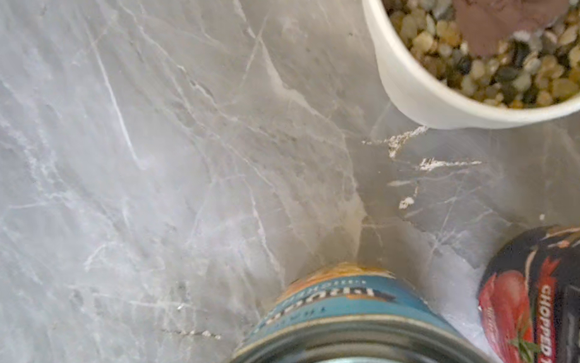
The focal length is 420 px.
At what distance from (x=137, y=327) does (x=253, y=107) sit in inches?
4.59

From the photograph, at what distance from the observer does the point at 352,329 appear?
81mm

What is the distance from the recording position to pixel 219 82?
0.718ft

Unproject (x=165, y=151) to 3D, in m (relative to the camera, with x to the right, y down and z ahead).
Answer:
(-0.058, -0.012, 0.220)

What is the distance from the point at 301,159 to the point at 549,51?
11.5 centimetres

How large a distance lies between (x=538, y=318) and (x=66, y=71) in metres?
0.232

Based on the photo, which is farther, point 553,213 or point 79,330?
point 79,330

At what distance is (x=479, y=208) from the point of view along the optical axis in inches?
7.89

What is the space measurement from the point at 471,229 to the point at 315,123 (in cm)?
9.1

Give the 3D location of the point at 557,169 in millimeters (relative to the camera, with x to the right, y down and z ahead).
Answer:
(134, -6, 197)

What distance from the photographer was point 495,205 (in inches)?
7.86

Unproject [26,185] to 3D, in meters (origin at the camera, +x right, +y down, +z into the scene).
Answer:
(-0.125, 0.004, 0.226)

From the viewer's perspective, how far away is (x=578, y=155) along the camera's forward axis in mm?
197

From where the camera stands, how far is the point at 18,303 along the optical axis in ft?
0.730

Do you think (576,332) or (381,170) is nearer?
(576,332)

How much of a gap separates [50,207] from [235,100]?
0.102 meters

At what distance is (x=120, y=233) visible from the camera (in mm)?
219

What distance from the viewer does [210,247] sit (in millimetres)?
214

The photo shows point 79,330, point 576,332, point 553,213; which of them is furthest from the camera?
point 79,330

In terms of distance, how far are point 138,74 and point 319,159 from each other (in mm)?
94

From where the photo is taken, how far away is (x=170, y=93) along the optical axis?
221 millimetres

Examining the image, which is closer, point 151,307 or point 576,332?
point 576,332

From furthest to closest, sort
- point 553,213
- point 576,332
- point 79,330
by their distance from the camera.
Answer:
point 79,330, point 553,213, point 576,332
